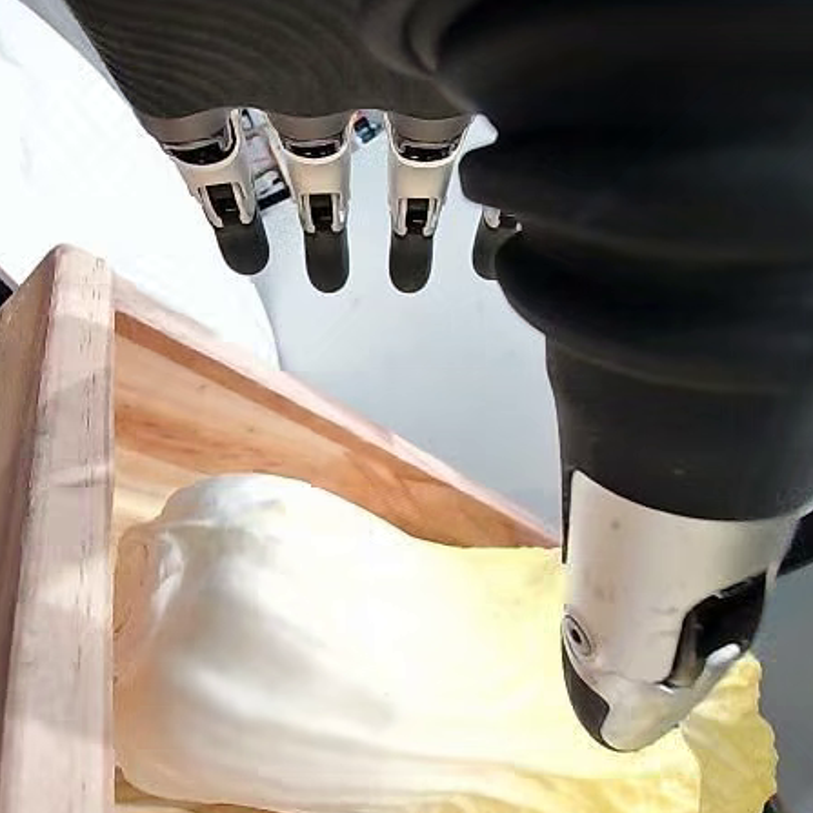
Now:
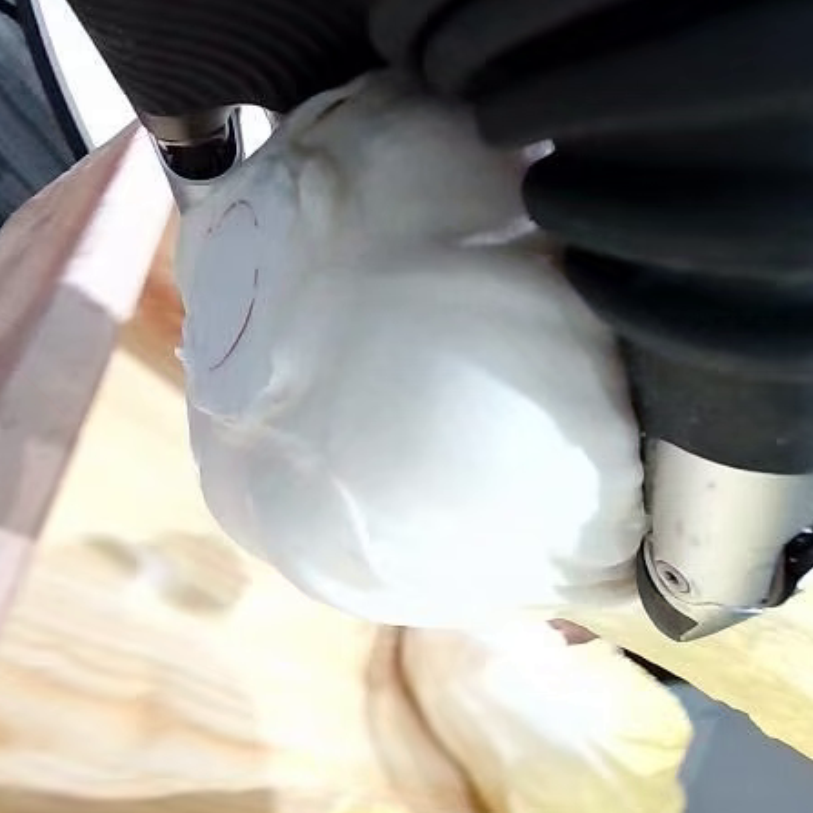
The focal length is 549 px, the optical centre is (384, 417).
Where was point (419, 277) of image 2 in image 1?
moved
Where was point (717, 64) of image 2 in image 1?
on the gripper
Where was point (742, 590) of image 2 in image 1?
on the gripper
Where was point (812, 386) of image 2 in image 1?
on the gripper
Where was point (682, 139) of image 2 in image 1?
on the gripper
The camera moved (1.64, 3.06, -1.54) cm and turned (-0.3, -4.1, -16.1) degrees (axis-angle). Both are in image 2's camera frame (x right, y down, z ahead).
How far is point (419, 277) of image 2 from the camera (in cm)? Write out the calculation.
Match in image 1: it moved, so can't triangulate
Depth ≈ 7.3 cm
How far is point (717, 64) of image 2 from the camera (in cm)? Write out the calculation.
Match in image 1: it moves with the camera, so can't triangulate
Depth ≈ 4.4 cm
